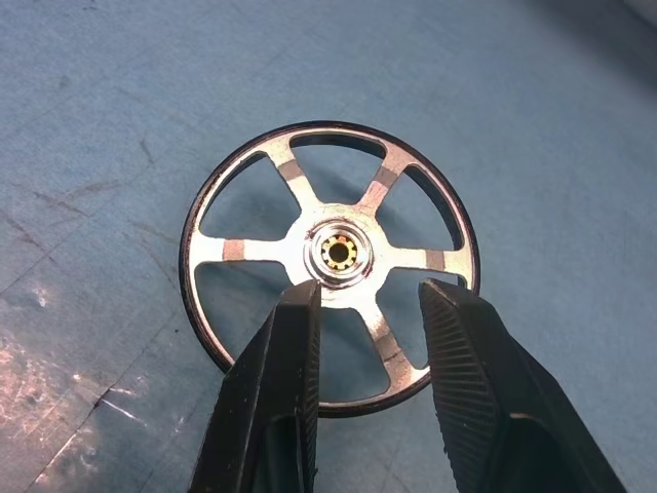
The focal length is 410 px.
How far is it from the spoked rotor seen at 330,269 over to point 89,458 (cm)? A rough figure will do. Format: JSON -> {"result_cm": 8}
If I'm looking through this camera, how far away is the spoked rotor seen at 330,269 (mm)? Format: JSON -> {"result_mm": 109}
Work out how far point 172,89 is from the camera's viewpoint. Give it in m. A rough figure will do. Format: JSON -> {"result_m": 0.16}
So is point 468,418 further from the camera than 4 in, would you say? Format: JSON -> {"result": false}
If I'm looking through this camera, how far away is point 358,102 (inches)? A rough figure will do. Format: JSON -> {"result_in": 8}
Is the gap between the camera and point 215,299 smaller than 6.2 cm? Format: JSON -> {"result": false}
